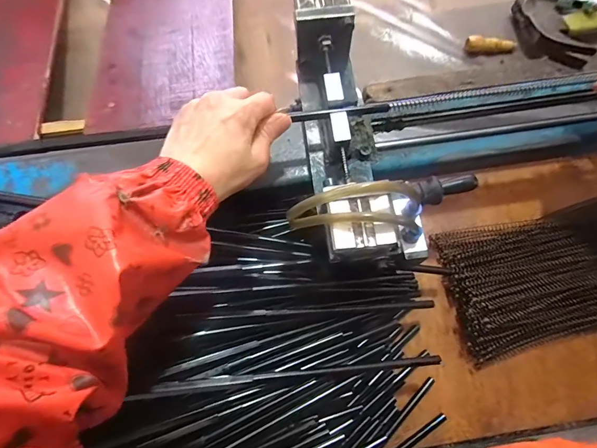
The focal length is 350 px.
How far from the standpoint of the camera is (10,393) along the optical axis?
154mm

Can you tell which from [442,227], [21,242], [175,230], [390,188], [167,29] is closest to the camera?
[21,242]

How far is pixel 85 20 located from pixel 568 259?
77.1 centimetres

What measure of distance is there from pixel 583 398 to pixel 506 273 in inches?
6.77

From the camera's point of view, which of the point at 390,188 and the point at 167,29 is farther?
the point at 167,29

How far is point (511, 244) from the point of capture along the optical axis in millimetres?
416

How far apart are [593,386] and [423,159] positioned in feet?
1.100

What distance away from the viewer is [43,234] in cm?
20.6

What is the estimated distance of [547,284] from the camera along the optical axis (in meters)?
0.387

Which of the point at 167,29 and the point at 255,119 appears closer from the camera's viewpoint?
the point at 255,119

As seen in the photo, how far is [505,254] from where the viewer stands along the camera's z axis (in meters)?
0.411

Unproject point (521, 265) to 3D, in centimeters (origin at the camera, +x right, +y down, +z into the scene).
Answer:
(26.5, 5.0, 40.1)

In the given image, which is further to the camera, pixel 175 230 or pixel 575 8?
pixel 575 8

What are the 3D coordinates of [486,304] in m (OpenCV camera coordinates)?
(0.210, 0.091, 0.376)

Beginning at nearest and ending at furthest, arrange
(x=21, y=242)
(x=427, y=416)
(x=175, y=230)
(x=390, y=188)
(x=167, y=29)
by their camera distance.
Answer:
(x=21, y=242)
(x=175, y=230)
(x=390, y=188)
(x=427, y=416)
(x=167, y=29)

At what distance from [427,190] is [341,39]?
18.1 cm

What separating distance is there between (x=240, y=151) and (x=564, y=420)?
18.08 inches

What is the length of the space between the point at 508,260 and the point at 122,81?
0.514 meters

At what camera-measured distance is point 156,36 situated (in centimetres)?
48.7

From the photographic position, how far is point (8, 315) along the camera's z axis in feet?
0.562

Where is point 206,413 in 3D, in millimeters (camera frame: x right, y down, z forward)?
(-81, 168, 302)

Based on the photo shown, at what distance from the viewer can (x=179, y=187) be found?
26.0cm

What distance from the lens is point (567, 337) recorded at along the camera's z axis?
391mm
